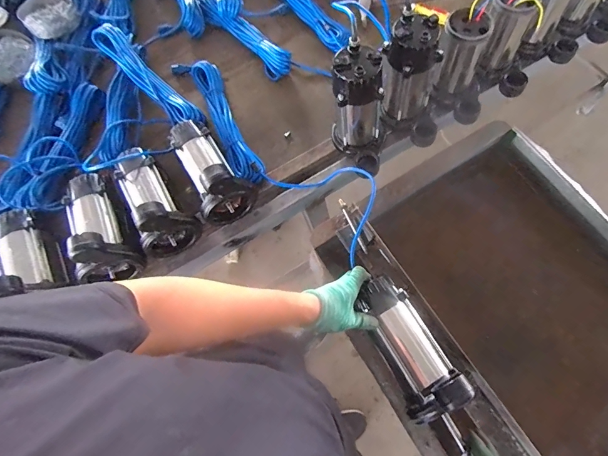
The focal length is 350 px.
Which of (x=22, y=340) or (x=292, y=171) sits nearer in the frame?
(x=22, y=340)

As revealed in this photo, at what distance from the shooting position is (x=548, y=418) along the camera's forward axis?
2.543 ft

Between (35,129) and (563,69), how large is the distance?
6.167 ft

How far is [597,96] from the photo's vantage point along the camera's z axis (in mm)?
1563

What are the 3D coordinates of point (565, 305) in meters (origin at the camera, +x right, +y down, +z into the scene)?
(0.597, 0.176, 0.751)

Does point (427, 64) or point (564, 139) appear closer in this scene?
point (427, 64)

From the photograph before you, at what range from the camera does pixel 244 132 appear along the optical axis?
871 millimetres

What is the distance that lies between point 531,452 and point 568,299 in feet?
1.194

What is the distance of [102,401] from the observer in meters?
0.230

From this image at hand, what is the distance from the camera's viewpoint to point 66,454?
19.6 centimetres

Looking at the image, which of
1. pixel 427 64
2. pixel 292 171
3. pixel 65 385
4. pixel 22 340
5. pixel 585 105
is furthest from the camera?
pixel 585 105

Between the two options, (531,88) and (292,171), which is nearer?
(292,171)

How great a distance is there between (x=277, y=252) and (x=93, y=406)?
133.1 cm

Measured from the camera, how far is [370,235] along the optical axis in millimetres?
708

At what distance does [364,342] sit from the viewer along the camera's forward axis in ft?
2.186

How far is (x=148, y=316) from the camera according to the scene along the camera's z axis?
41.4 cm

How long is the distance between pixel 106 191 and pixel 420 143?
0.700m

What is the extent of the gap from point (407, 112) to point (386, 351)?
51.9cm

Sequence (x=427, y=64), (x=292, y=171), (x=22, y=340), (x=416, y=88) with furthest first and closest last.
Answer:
(x=292, y=171), (x=416, y=88), (x=427, y=64), (x=22, y=340)

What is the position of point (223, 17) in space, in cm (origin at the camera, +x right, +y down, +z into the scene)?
(-21.3, -56.3, 95.0)

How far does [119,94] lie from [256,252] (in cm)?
84.2

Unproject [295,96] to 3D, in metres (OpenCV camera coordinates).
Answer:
(-0.020, -0.337, 0.896)

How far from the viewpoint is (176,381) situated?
280 mm
